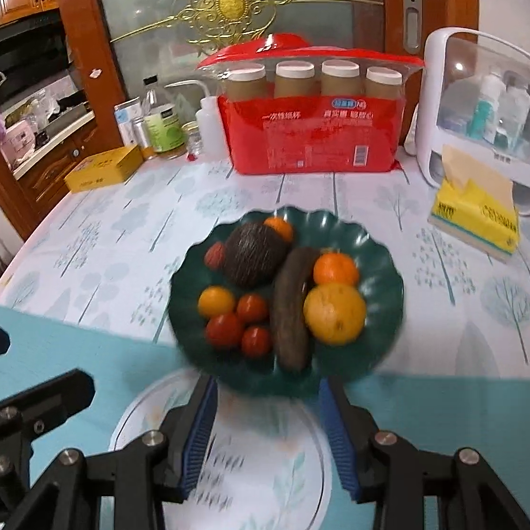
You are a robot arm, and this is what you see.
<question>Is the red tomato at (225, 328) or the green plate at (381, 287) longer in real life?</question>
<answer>green plate</answer>
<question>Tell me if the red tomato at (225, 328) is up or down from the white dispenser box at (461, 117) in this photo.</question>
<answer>down</answer>
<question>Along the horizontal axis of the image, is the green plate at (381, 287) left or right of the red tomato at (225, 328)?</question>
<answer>right</answer>
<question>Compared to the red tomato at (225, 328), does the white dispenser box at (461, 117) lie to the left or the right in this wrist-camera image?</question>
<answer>right</answer>
